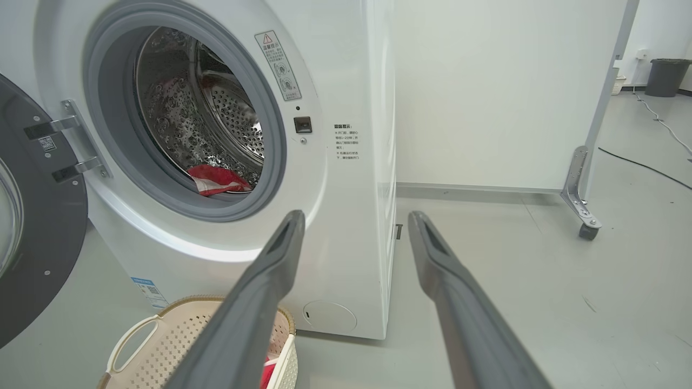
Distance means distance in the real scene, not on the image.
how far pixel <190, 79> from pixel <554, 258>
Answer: 105 centimetres
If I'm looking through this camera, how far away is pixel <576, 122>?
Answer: 71 centimetres
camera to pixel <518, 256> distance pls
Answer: 71 centimetres
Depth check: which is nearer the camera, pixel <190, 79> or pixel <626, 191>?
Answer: pixel <190, 79>
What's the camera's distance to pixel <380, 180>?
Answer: 37 centimetres
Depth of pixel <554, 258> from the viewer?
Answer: 68 centimetres
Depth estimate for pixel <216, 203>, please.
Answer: 46 centimetres
